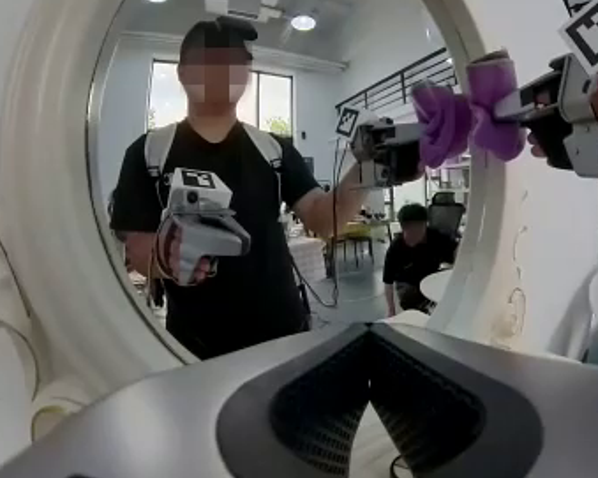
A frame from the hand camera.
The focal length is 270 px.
**What depth would a depth sensor at the camera report for the spot at pixel 461,297, in cm? Return JSON.**
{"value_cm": 32.0}

**Find which of the spot at pixel 445,378 and the spot at pixel 445,127 lies farther from the camera. Return JSON.**
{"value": "spot at pixel 445,127"}

**Give the range difference of the spot at pixel 478,228 relative to the spot at pixel 588,145. (in cm) Return JSON.**
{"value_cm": 19.5}

